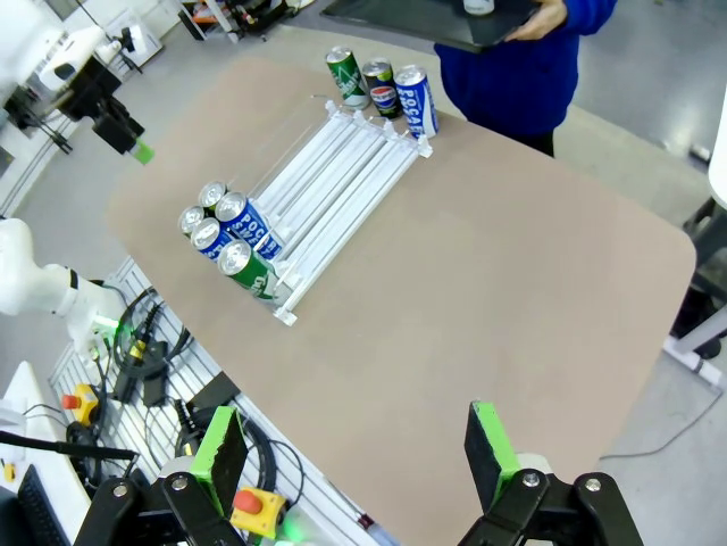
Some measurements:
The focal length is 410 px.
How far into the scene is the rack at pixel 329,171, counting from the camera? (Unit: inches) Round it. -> Around 29 inches.
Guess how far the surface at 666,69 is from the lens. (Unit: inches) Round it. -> Around 64 inches.
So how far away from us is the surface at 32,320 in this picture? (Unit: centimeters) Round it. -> Around 230 centimeters.
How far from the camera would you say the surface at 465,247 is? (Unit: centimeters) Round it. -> Around 60 centimeters.
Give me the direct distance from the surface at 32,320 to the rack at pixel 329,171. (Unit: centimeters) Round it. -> Around 286 centimeters.
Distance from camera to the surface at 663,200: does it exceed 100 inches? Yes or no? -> No.
